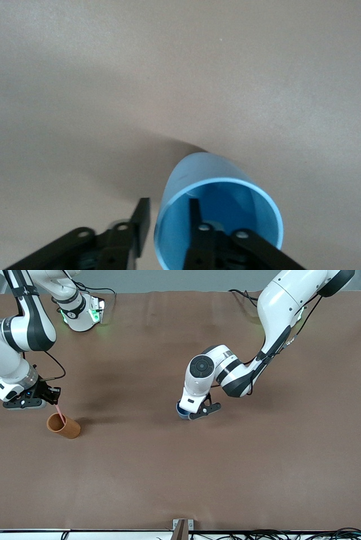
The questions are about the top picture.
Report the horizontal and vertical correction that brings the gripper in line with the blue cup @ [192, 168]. Right by 1.7 centimetres; up by 4.2 centimetres.
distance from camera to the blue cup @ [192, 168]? 14.9 centimetres.
